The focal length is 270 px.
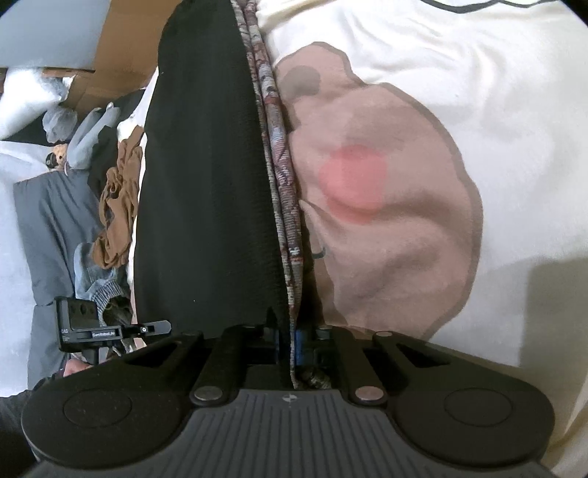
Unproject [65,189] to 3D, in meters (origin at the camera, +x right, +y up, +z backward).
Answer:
(-0.817, 0.217, -0.730)

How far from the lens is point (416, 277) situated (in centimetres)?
9.3

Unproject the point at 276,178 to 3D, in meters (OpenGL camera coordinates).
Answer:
(-0.007, 0.037, -0.140)

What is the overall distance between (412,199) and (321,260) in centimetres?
5.2

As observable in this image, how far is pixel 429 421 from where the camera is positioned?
0.04 metres

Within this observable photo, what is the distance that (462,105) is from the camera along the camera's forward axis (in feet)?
0.25

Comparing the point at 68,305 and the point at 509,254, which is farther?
the point at 68,305

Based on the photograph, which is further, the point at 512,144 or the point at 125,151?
the point at 125,151

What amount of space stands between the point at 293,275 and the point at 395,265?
0.05 meters

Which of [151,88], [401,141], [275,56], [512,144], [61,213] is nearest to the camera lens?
[512,144]

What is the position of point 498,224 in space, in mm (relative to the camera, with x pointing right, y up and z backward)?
(66, 8, -69)

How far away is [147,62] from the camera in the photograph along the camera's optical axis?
62.5cm

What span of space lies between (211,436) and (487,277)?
0.290ft

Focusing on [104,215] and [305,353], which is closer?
[305,353]

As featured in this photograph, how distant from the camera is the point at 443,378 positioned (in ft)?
0.18

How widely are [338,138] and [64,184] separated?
106.1cm

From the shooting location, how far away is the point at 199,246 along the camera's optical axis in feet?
0.65

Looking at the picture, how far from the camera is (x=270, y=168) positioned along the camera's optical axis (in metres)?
0.14

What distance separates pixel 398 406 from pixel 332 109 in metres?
0.12

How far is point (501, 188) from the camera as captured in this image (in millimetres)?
67

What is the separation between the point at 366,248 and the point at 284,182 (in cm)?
5.5

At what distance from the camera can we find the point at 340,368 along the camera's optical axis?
69 millimetres

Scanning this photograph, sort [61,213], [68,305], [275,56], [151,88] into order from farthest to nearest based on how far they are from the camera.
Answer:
1. [61,213]
2. [151,88]
3. [68,305]
4. [275,56]
